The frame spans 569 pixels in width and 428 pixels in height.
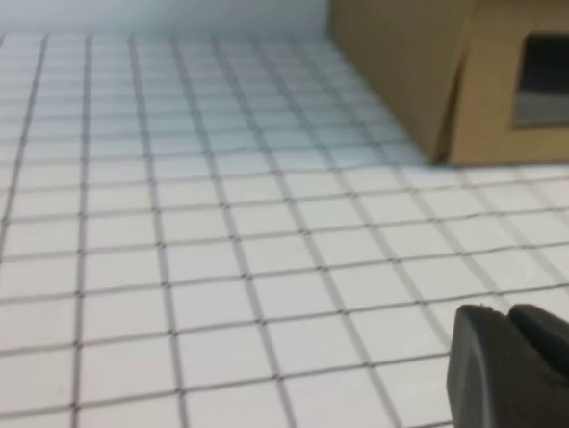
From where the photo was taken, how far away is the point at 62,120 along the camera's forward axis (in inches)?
19.55

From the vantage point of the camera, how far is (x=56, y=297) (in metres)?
0.325

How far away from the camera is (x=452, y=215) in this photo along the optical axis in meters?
0.406

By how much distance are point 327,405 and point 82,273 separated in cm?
16.3

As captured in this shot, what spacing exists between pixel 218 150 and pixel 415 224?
169 millimetres

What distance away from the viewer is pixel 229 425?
0.858 feet

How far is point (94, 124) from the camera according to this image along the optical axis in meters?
0.494

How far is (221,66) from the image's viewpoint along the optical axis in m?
0.613

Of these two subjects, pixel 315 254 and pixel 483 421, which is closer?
pixel 483 421

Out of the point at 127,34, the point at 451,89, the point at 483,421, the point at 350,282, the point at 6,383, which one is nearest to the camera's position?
the point at 483,421

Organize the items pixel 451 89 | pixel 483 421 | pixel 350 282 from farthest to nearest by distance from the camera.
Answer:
pixel 451 89, pixel 350 282, pixel 483 421

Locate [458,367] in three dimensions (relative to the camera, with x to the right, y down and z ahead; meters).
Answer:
(0.033, 0.029, 0.111)

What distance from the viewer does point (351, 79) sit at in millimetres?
601

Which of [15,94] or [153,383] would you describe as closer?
[153,383]

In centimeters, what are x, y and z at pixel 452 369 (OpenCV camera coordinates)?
(3.4, 3.1, 11.7)

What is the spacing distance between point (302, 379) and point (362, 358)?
3.4 cm

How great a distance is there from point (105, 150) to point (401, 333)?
275mm

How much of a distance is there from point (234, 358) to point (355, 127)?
0.909 ft

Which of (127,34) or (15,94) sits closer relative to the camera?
(15,94)

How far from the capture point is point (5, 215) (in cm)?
38.5

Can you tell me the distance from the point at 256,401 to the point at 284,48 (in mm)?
481

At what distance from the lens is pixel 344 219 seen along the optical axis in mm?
397

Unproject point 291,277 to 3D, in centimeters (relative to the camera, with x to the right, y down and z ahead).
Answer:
(0.4, 3.7, 34.6)
